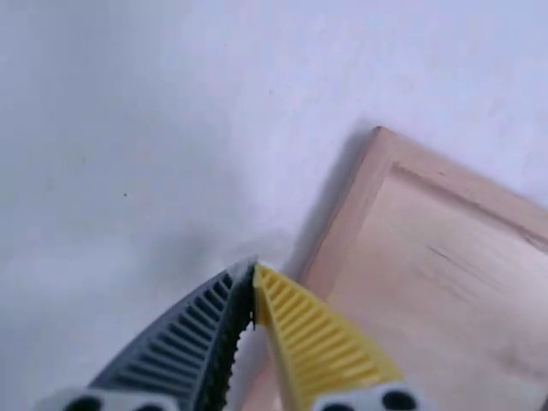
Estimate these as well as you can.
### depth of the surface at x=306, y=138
14.0 cm

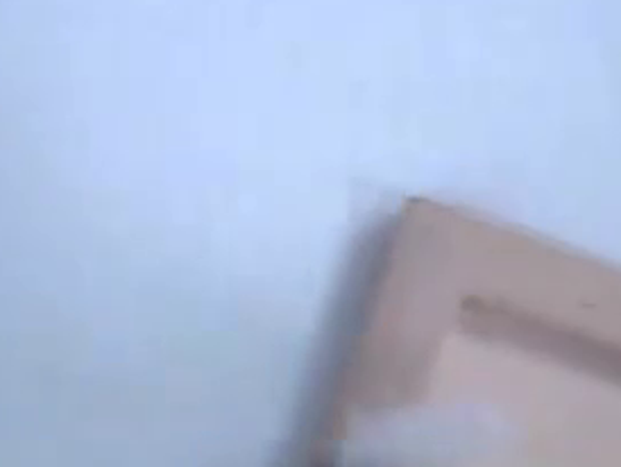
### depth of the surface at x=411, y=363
13.2 cm

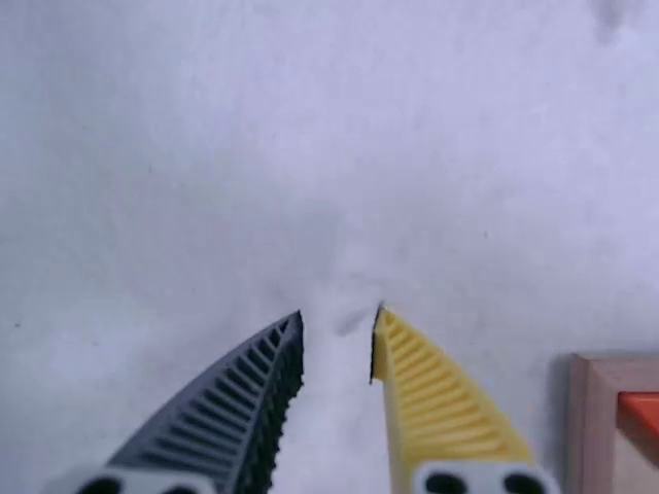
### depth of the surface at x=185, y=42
13.9 cm

